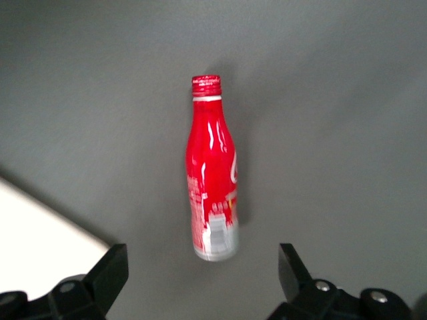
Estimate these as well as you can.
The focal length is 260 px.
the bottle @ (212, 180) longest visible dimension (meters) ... 0.178
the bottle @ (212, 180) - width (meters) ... 0.049
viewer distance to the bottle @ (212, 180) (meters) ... 0.233
